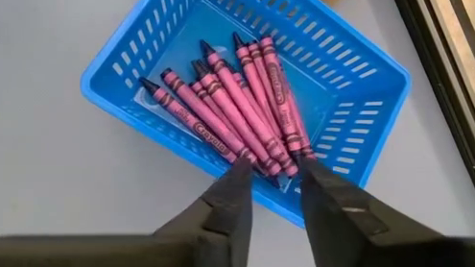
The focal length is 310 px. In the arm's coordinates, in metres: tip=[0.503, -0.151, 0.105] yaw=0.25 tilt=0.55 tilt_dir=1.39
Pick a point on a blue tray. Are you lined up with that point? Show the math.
Blue tray: at (133, 52)
Where the gripper would land: (225, 171)
Gap right in the image: about -0.057 m
Gap up in the image: about 0.062 m
Image right, in the arm's axes = (cos(yaw), sin(yaw)) = (cos(0.25), sin(0.25)) = (0.969, 0.247)
Image up, in the arm's axes = (-sin(yaw), cos(yaw)) = (-0.247, 0.969)
Move = gap right * image right + gap up * image up = -0.057 * (0.969, 0.247) + 0.062 * (-0.247, 0.969) = (-0.071, 0.046) m
New position = tip + move = (0.503, -0.151) + (-0.071, 0.046) = (0.432, -0.105) m
Distance to move = sqrt((-0.071)^2 + 0.046^2) = 0.085 m
Lined up (within 0.02 m)? 0.085 >= 0.02, so no
